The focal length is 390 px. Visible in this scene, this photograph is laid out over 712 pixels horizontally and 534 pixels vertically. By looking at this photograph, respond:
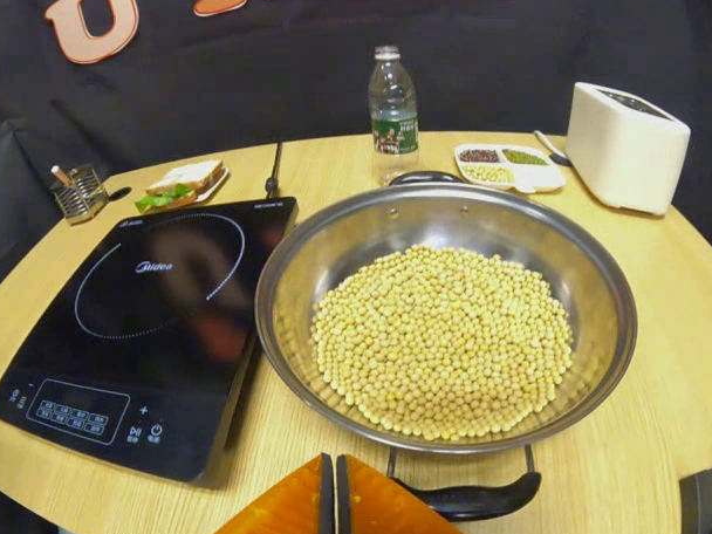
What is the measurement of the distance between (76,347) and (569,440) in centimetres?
37.3

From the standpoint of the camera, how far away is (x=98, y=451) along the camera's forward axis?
15.8 centimetres

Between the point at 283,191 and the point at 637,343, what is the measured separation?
49.5cm

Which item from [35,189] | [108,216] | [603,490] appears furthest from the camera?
[35,189]

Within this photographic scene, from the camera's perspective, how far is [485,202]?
309mm

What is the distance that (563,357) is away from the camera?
225mm

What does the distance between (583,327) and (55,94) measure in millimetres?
1161

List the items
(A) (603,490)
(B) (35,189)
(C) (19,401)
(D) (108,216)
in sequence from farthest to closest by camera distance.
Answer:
(B) (35,189) → (D) (108,216) → (C) (19,401) → (A) (603,490)

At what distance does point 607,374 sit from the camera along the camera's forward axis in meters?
0.17

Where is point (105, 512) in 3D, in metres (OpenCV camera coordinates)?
(-0.171, 0.189, 0.158)

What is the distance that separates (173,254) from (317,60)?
1.853 ft

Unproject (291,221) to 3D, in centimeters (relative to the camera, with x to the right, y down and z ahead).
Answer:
(-6.3, -5.0, 35.8)

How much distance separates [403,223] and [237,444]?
24.2 cm

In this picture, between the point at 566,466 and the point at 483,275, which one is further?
the point at 483,275

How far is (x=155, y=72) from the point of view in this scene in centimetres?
62.6

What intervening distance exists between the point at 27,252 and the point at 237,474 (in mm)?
974

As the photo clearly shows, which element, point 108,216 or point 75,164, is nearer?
point 108,216

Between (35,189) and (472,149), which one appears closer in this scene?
(472,149)

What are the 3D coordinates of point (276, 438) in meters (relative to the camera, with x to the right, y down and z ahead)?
(-0.050, 0.126, 0.214)

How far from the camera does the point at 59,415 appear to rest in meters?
0.18

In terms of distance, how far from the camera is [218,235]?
13.49 inches

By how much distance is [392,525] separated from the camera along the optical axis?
8.4cm

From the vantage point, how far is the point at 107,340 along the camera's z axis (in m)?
0.24
